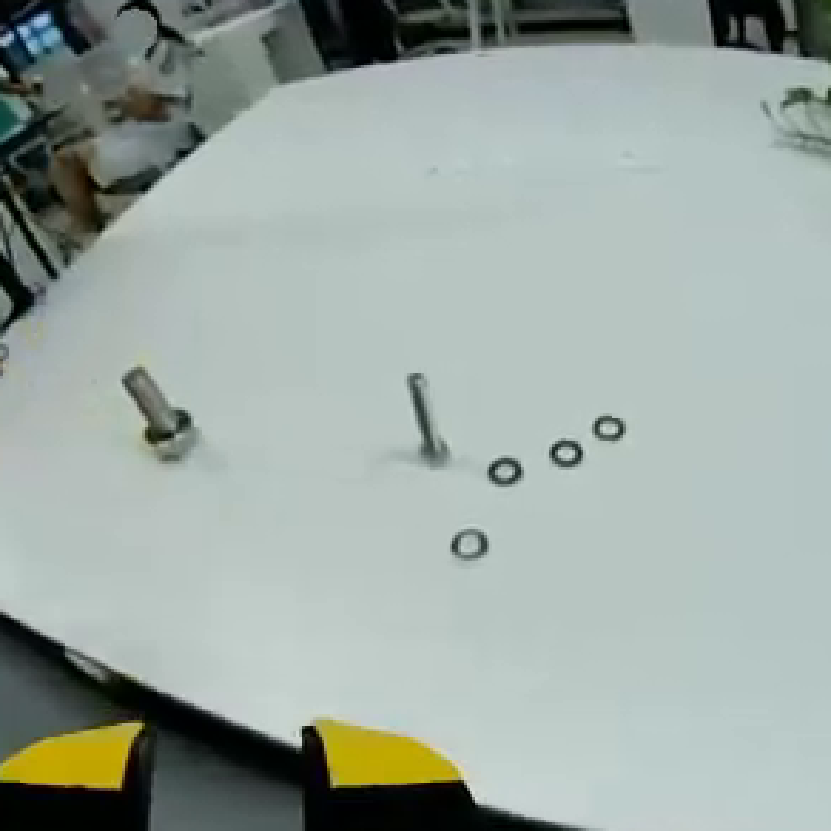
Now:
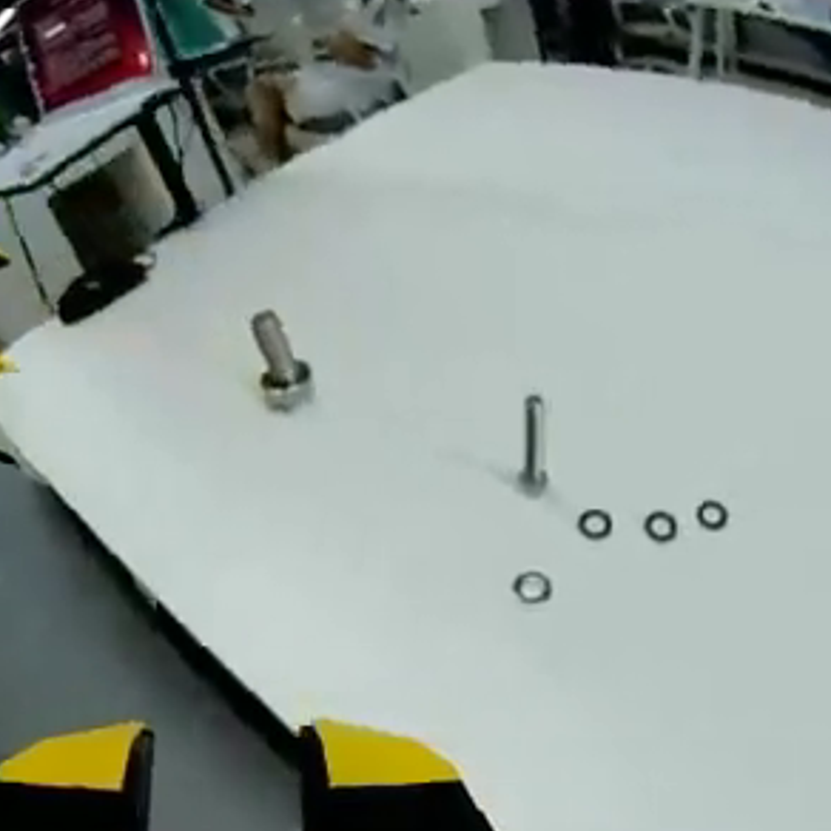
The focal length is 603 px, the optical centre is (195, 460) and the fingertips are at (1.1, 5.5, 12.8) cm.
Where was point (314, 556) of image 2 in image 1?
[246, 584]
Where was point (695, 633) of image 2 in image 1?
[627, 534]
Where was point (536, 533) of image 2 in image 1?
[449, 497]
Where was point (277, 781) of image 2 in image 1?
[267, 800]
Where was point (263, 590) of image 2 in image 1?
[206, 629]
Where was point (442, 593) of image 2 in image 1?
[380, 579]
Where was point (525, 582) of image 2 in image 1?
[460, 541]
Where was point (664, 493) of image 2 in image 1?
[559, 425]
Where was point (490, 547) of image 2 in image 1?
[408, 525]
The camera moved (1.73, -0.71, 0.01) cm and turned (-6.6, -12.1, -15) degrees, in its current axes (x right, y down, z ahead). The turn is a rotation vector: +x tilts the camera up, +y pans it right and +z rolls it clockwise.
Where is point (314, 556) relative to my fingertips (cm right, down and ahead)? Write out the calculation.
In image 1: (246, 584)
Lens distortion: too large to triangulate
Depth by eye ≈ 31.6 cm
Right of the camera ≈ 6.4 cm
Down from the camera ≈ 5.2 cm
Offset = (right, down, depth) - fingertips = (6.4, 5.2, 31.6) - (1.1, 5.5, 12.8) = (5.3, -0.3, 18.8) cm
Between the fingers? no
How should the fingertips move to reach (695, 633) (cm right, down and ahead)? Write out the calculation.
In image 1: (627, 534)
Lens distortion: too large to triangulate
Depth by eye ≈ 19.4 cm
Right of the camera ≈ 22.7 cm
Down from the camera ≈ 7.9 cm
Offset = (right, down, depth) - fingertips = (22.7, 7.9, 19.4) - (1.1, 5.5, 12.8) = (21.6, 2.4, 6.6) cm
Between the fingers? no
